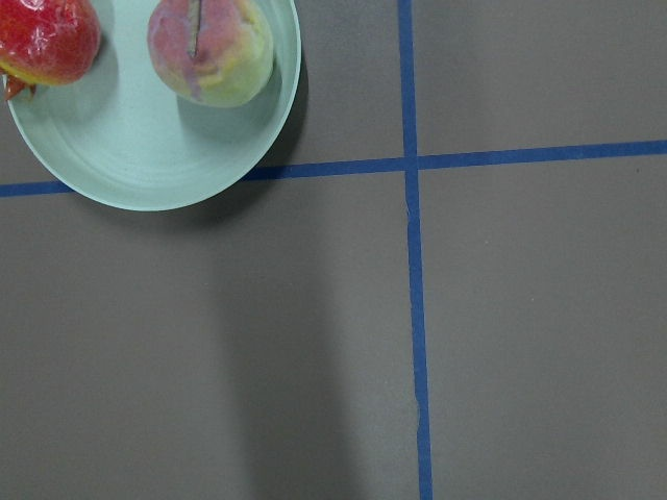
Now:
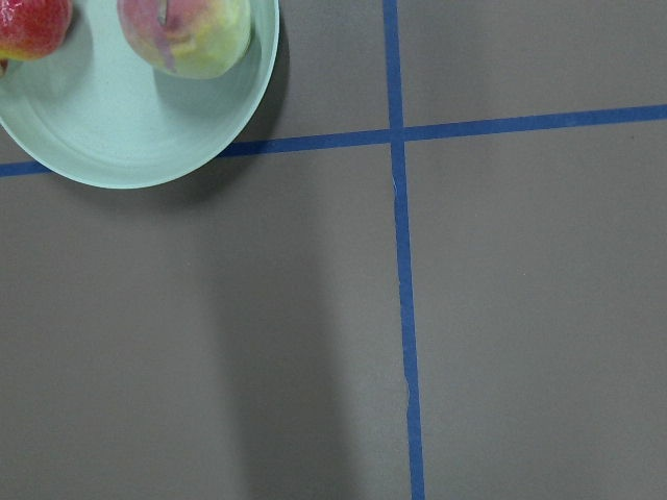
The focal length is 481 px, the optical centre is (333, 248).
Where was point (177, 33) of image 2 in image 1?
[205, 66]
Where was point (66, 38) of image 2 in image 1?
[93, 64]
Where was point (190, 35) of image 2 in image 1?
[217, 68]
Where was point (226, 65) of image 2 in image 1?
[249, 95]
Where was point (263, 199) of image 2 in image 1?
[280, 222]
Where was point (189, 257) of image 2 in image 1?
[206, 277]
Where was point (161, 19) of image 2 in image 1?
[190, 52]
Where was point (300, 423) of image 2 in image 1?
[312, 442]
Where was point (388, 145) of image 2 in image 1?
[402, 173]
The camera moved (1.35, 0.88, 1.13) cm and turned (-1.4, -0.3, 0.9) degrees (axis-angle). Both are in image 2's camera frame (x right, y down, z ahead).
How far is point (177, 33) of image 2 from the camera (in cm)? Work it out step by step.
In image 1: (205, 66)
Lens distortion: small
Corrected for the turn = (205, 66) rotated by (1.4, 0.3, -0.9) degrees = (204, 55)
Disparity in x = 204 - 177 = 27 px
Pixels from centre = 204 - 333 = -129 px
Depth = (focal length * move right - pixels from centre * move ahead) / disparity = (481 * 1.35 - (-129) * 1.13) / 27 = (649.35 - (-145.77)) / 27 = 795.12 / 27 = 29.4 cm
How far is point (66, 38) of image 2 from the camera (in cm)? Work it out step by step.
In image 1: (93, 64)
Lens distortion: small
Corrected for the turn = (93, 64) rotated by (1.4, 0.3, -0.9) degrees = (91, 55)
Disparity in x = 91 - 66 = 25 px
Pixels from centre = 91 - 333 = -242 px
Depth = (focal length * move right - pixels from centre * move ahead) / disparity = (481 * 1.35 - (-242) * 1.13) / 25 = (649.35 - (-273.46)) / 25 = 922.81 / 25 = 36.9 cm
